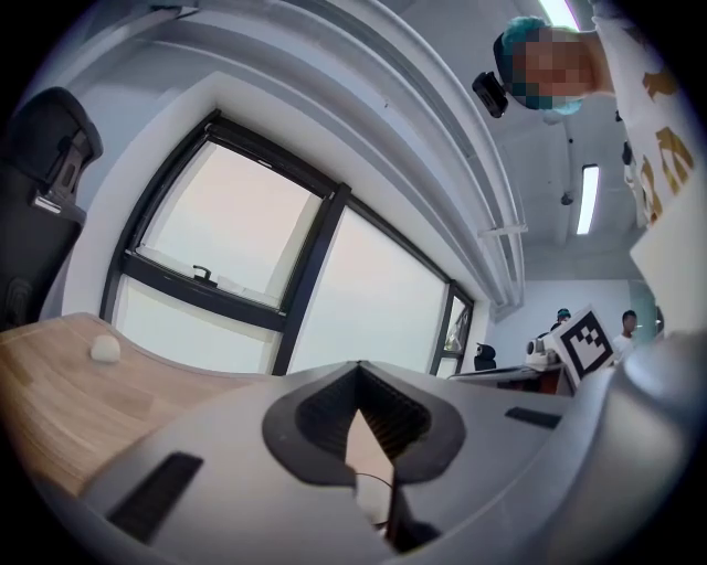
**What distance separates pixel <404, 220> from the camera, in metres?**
Estimated at 1.101 m.

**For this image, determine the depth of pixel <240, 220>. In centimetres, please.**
Pixel <240, 220> sits about 68.7 cm away.

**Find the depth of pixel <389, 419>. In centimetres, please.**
About 7.2 cm.

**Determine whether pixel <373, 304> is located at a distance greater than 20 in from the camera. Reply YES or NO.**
YES

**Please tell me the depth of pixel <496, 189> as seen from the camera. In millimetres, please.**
I'd say 790 mm.

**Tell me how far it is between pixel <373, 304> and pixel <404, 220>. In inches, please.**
It's about 25.0 in.

